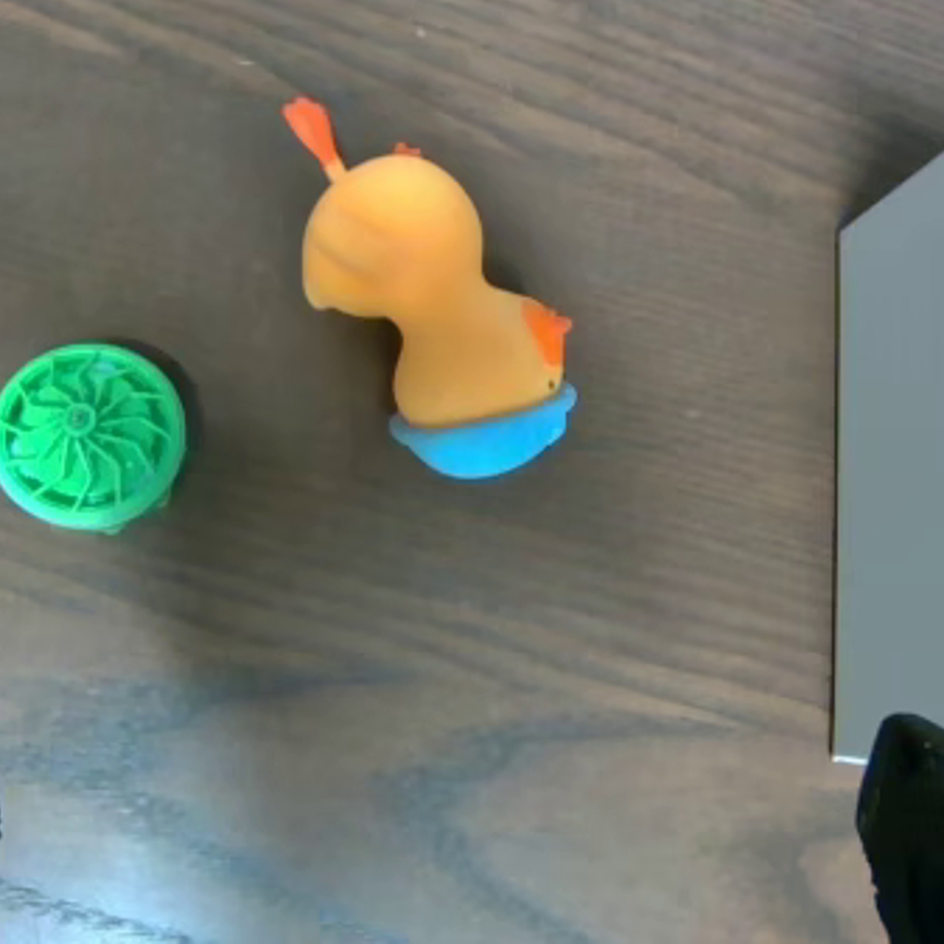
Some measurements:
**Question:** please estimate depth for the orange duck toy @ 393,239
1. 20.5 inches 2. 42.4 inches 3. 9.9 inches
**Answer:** 3.

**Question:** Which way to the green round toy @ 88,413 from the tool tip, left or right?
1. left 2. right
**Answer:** 1.

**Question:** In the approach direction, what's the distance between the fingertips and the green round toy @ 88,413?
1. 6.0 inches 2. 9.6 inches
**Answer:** 1.

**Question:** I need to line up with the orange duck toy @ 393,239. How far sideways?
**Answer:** 0.2 inches to the left.

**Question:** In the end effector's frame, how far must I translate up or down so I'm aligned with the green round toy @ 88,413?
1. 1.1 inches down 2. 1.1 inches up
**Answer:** 1.

